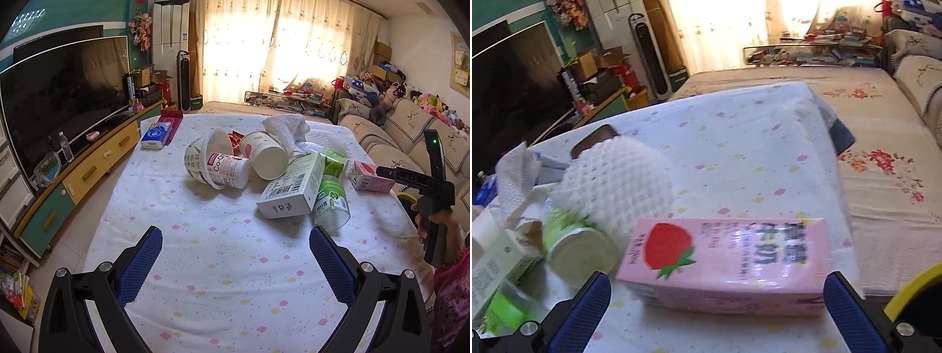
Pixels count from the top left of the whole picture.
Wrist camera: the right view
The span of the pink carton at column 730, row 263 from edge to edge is 57 mm.
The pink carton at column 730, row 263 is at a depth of 135 mm.
